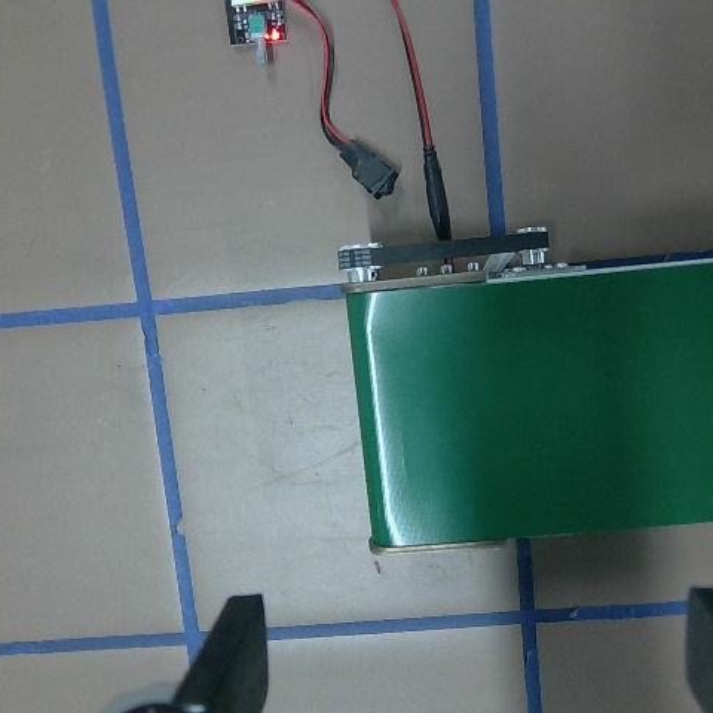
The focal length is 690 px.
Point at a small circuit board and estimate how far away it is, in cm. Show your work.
Pixel: (256, 23)
Opposite edges: (228, 23), (285, 23)
Span in the image = 285 - 228 = 57 px
Actual span ~ 3.6 cm
Distance from the camera = focal length * actual span / span in the image = 690 * 3.6 / 57 = 43.6 cm
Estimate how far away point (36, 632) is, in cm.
49.6
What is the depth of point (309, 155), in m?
0.442
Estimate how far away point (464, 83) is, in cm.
43.2
